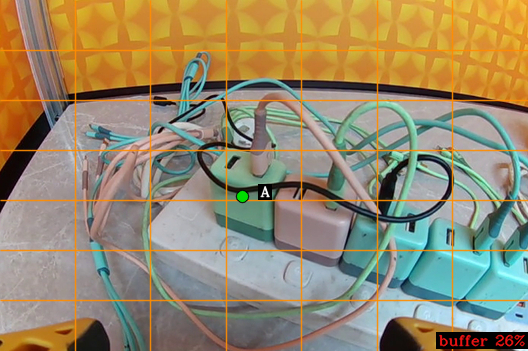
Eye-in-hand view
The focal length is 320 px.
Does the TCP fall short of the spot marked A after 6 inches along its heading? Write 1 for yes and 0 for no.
0

